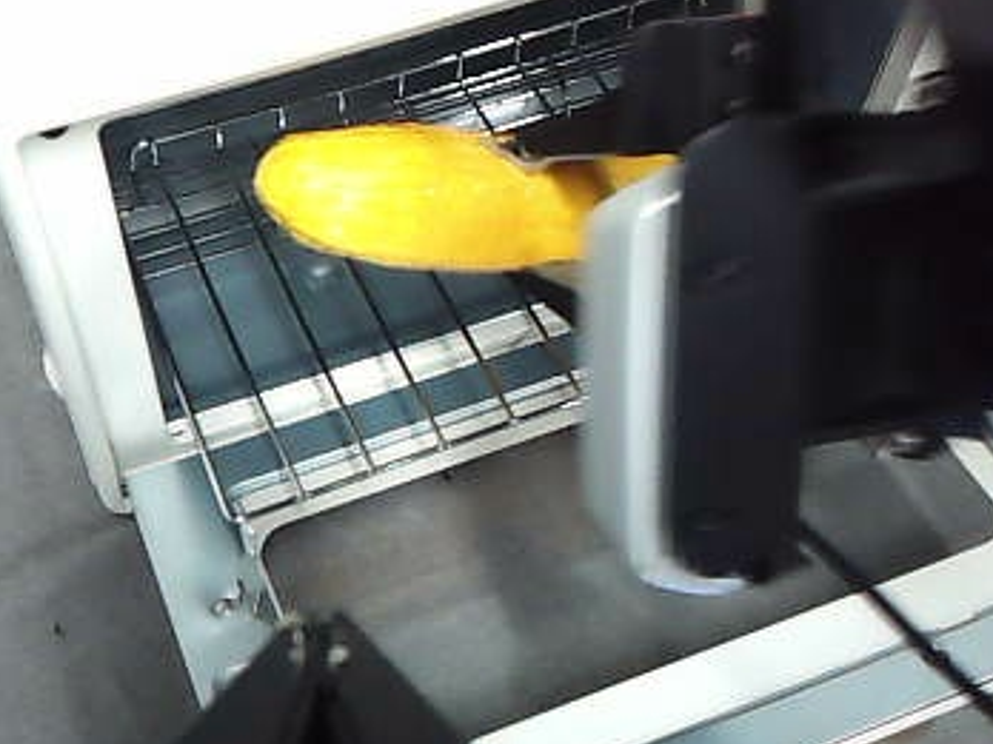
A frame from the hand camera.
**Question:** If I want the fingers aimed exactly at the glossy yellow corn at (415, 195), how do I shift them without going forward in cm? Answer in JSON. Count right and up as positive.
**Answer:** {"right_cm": 2.3, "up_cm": 0.4}

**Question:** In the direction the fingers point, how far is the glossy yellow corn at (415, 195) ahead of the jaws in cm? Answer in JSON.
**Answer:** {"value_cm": 21.7}

